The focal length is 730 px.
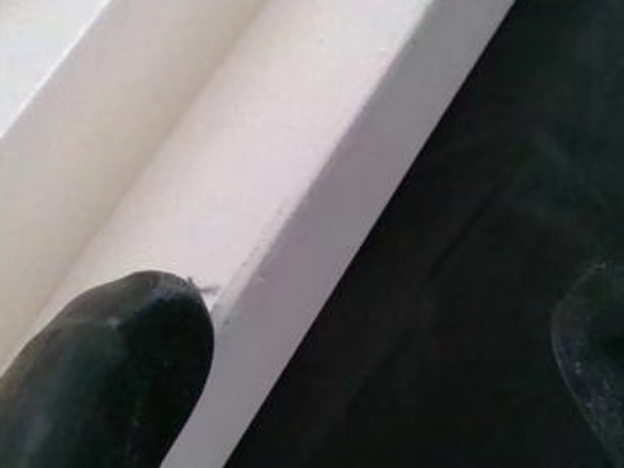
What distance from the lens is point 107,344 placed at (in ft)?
0.232

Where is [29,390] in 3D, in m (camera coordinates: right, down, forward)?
(-0.025, 0.014, 0.064)

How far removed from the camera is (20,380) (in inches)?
2.62

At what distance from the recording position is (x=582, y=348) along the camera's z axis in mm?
90

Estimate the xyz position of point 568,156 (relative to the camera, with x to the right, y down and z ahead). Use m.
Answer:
(0.053, -0.016, 0.149)

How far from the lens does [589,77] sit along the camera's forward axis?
0.511ft

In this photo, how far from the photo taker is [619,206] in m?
0.142

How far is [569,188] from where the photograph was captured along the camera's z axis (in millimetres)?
146

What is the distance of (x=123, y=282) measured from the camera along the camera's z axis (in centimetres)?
9.7

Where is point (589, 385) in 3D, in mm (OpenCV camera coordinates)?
(35, 19, 89)

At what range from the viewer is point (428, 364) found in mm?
139

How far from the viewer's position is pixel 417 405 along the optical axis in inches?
5.36
